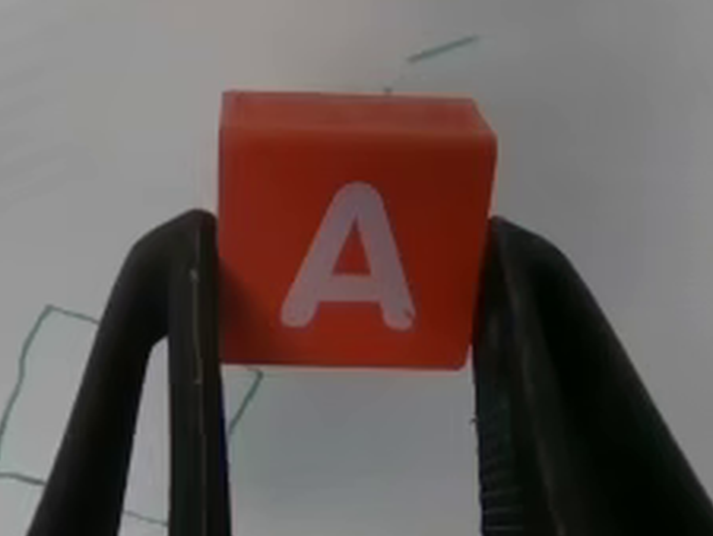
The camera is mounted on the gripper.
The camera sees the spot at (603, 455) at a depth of 9 centimetres.
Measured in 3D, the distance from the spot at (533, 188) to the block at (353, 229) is 7 centimetres.
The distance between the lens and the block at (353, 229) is 11 centimetres.
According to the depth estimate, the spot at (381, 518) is 20 centimetres from the camera.
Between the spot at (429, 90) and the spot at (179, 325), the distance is 8 centimetres.
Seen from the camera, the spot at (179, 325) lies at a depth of 10 centimetres.
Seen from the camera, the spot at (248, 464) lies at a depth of 19 centimetres.
